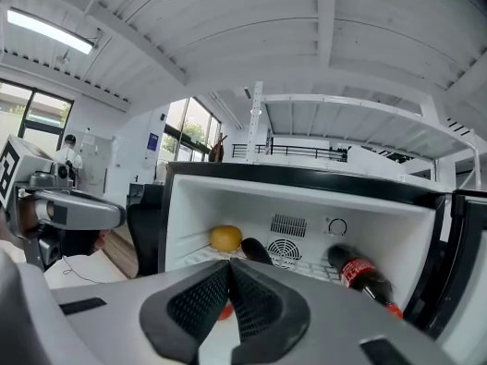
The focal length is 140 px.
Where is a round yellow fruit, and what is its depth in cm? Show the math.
Position in the image: (225, 237)
Opposite edges: (211, 238), (241, 238)
Apparent span = 241 - 211 = 30 px
Physical span ≈ 6.7 cm
Depth = focal length * physical span / apparent span = 140 * 6.7 / 30 = 31.3 cm
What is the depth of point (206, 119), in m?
5.550
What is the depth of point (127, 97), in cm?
221.9
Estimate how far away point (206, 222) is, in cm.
30.9
